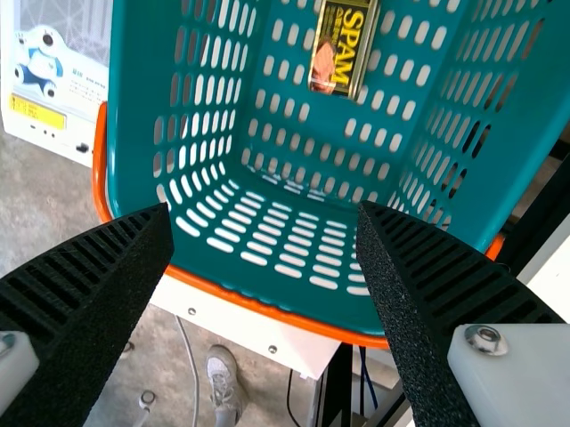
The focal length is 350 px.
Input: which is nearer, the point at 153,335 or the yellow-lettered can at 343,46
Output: Between the yellow-lettered can at 343,46 and the point at 153,335, the nearer to the camera turns out to be the yellow-lettered can at 343,46.
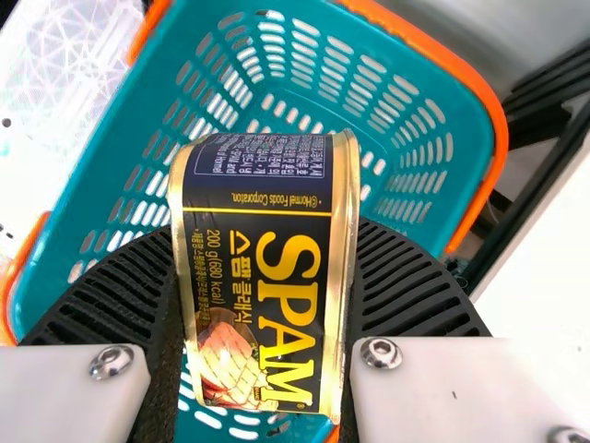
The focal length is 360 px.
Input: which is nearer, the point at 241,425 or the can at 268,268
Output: Between the can at 268,268 and the point at 241,425, the nearer to the camera turns out to be the can at 268,268.
